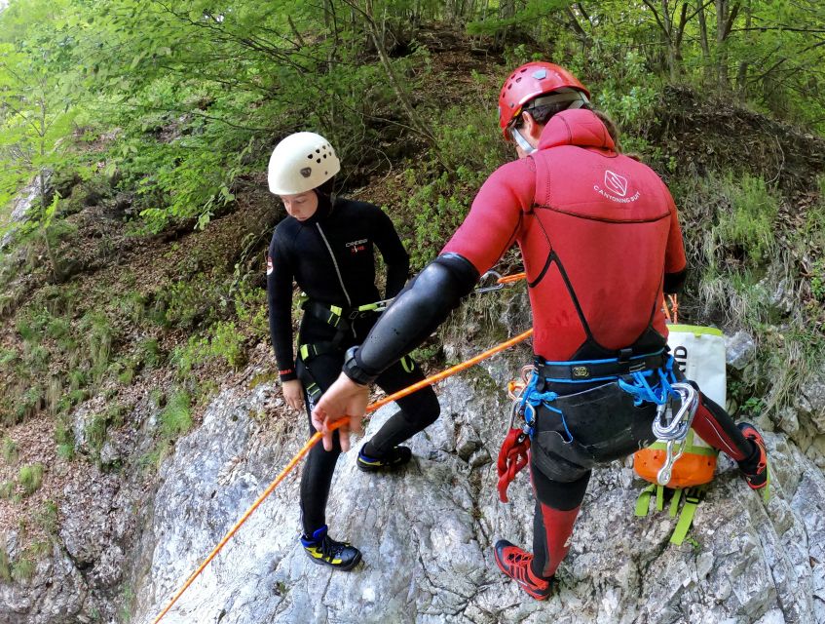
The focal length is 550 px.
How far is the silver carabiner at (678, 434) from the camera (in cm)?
208.6
